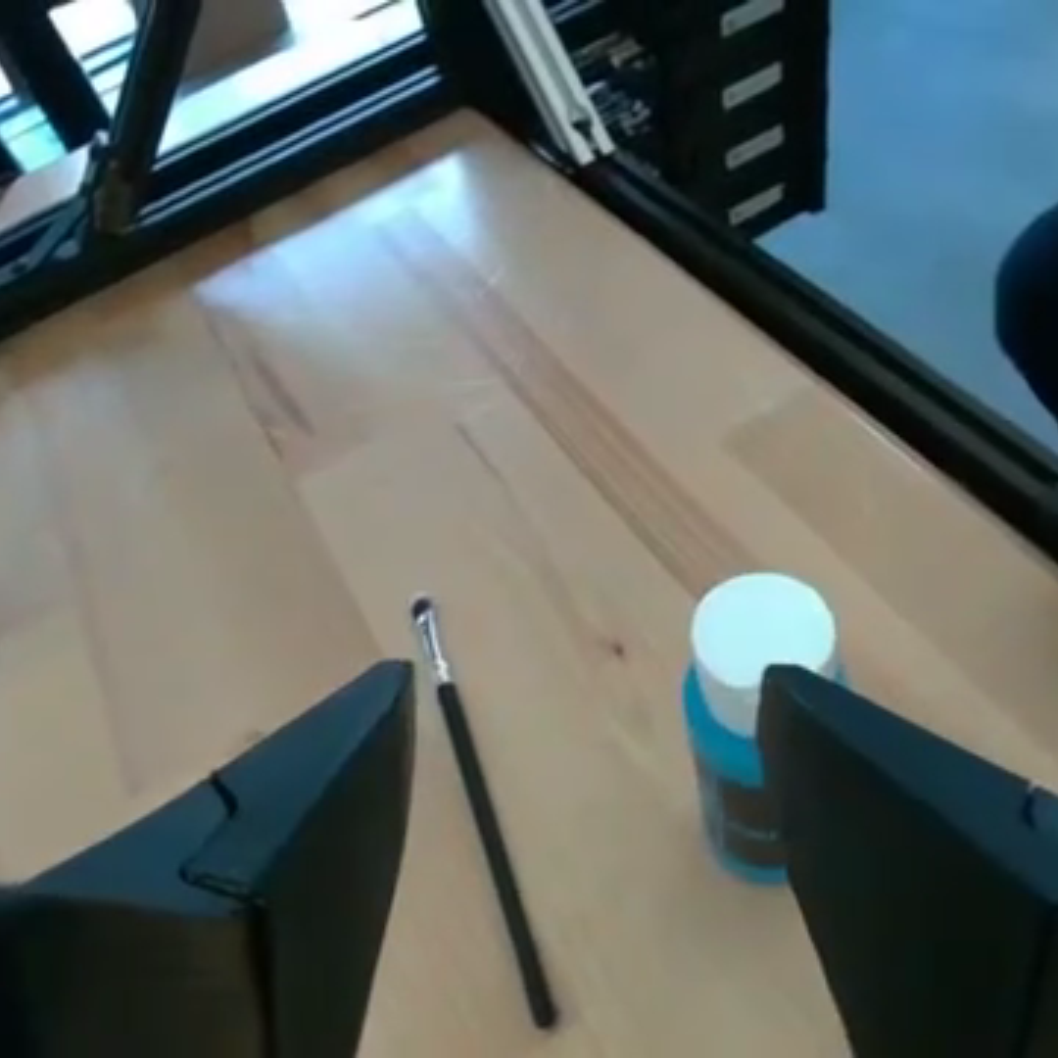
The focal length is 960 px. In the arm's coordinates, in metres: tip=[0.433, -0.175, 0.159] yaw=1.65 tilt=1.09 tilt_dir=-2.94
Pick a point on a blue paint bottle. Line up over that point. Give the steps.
Blue paint bottle: pixel (765, 618)
Spot straight below the gripper: (694, 1055)
Offset right in the picture ≈ 0.028 m
Offset up in the picture ≈ 0.051 m
Picture right, in the arm's axes = (cos(yaw), sin(yaw)) = (cos(1.65), sin(1.65)) = (-0.079, 0.997)
Picture up, in the arm's axes = (-sin(yaw), cos(yaw)) = (-0.997, -0.079)
Move = offset right * picture right + offset up * picture up = 0.028 * (-0.079, 0.997) + 0.051 * (-0.997, -0.079) = (-0.053, 0.024) m
Target = tip + move = (0.433, -0.175) + (-0.053, 0.024) = (0.380, -0.151) m
Distance to move = sqrt((-0.053)^2 + 0.024^2) = 0.058 m
Lined up before the move (within 0.02 m)? 0.058 >= 0.02, so no
